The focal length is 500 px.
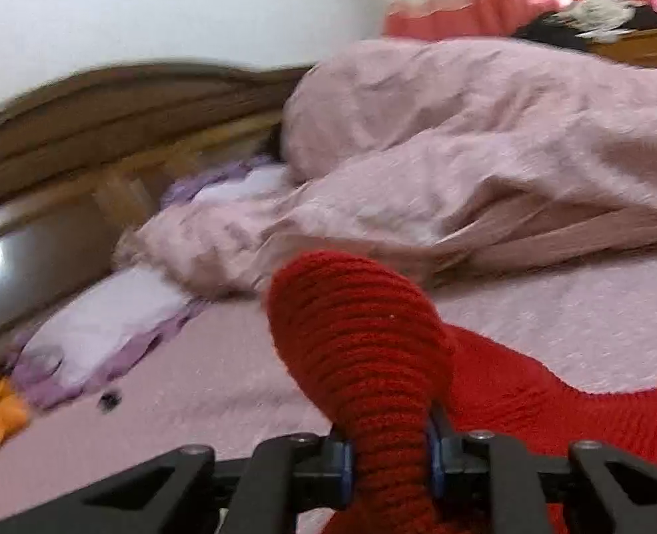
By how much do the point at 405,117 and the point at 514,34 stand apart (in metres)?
1.470

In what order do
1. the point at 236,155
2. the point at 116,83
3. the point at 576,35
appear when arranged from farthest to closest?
1. the point at 576,35
2. the point at 236,155
3. the point at 116,83

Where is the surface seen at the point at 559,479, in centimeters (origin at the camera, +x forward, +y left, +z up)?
(7.9, -4.2, -4.0)

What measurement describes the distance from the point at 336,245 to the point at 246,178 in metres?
0.921

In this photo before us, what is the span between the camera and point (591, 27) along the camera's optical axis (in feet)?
6.085

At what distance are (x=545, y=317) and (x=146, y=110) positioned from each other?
139.9 cm

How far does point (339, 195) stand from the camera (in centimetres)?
72.1

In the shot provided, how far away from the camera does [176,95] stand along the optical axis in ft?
5.093

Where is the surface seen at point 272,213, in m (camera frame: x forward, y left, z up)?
(0.974, 0.111, 0.106)

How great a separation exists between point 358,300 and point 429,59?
109.1 cm

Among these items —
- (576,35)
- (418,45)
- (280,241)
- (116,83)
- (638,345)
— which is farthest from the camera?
(576,35)

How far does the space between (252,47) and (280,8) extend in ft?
1.032

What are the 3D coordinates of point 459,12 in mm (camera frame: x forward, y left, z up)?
(2265, -640, 1332)

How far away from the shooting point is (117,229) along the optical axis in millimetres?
1242

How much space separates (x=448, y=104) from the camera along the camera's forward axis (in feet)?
3.314

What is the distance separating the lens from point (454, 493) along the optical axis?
0.294ft

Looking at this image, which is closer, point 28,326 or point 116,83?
point 28,326

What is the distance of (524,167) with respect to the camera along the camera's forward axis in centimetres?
54.0

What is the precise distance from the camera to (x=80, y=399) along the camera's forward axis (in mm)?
666

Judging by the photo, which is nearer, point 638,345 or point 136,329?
point 638,345

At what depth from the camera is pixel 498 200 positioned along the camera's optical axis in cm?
55.8

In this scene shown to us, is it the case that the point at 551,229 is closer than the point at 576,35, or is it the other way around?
the point at 551,229

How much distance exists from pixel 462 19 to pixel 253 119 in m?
1.296
